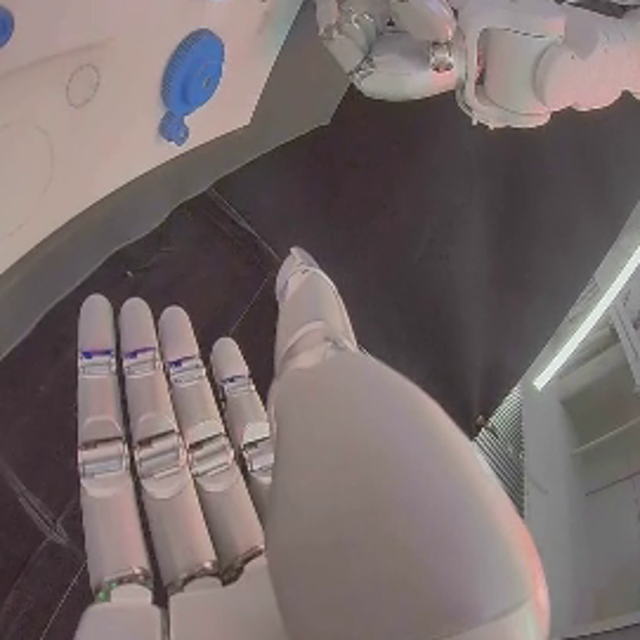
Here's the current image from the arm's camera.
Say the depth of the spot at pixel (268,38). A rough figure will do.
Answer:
The camera is 29 centimeters from the spot at pixel (268,38).
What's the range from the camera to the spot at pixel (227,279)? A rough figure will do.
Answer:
That's 95 centimeters.
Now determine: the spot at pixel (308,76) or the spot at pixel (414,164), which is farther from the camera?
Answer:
The spot at pixel (414,164) sits farther back.
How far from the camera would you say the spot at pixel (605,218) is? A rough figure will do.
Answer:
Maybe 88 centimeters.
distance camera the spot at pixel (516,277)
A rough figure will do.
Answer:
The camera is 99 centimeters from the spot at pixel (516,277).
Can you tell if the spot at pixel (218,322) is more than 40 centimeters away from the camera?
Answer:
yes
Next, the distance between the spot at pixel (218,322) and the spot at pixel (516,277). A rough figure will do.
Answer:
About 99 centimeters.
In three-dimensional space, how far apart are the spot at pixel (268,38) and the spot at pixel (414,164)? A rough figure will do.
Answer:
About 77 centimeters.
